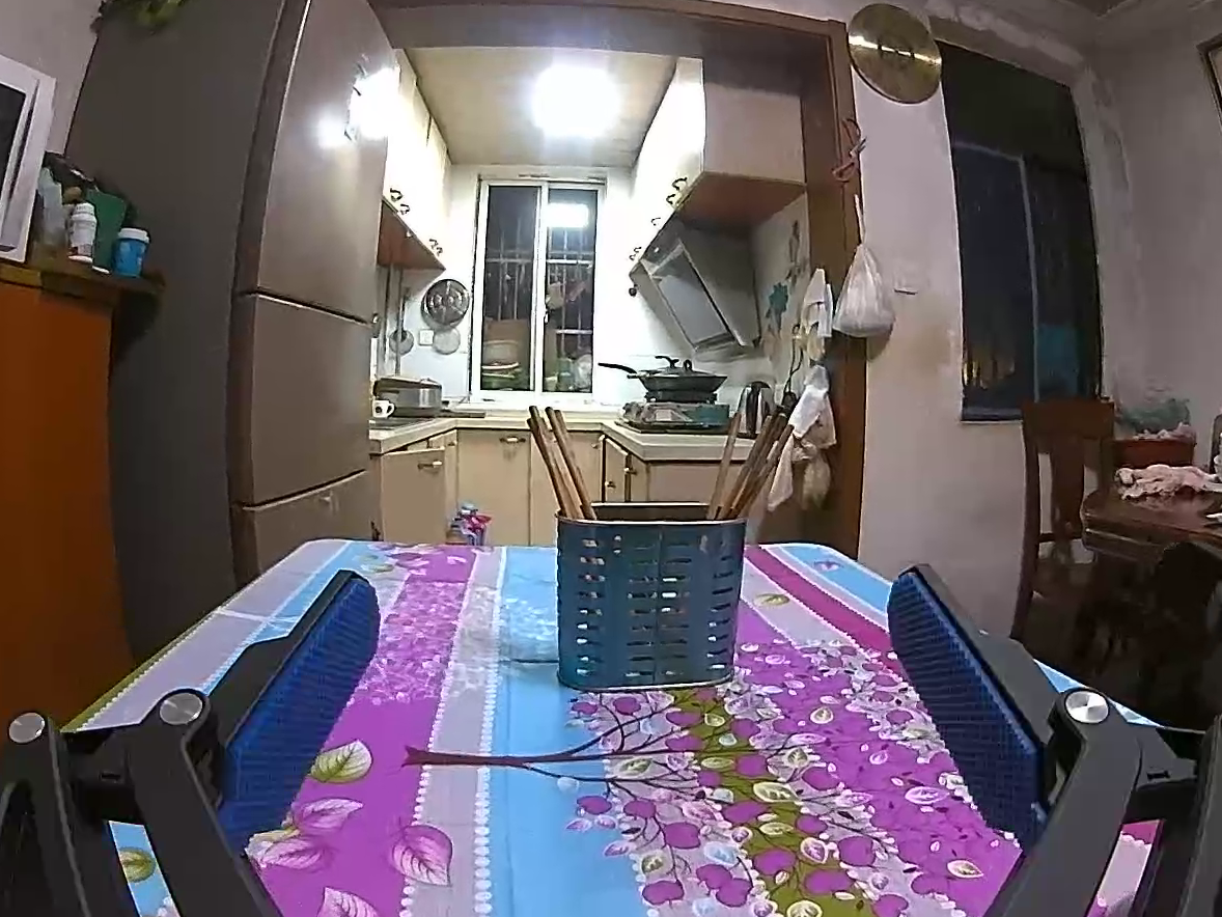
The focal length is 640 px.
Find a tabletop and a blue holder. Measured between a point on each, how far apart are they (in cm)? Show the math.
Tabletop: pixel (467, 852), depth ≈ 25.6 cm
Blue holder: pixel (649, 596), depth ≈ 46.5 cm
Offset in the image plane ≈ 12.7 cm
Depth offset = 46.5 - 25.6 = 20.9 cm
Straight-line distance = sqrt(offset in the image plane^2 + depth offset^2) = sqrt(12.7^2 + 20.9^2) = 24.5 cm
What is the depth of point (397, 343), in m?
3.609
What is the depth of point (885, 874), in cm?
23.2
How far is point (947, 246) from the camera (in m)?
1.768
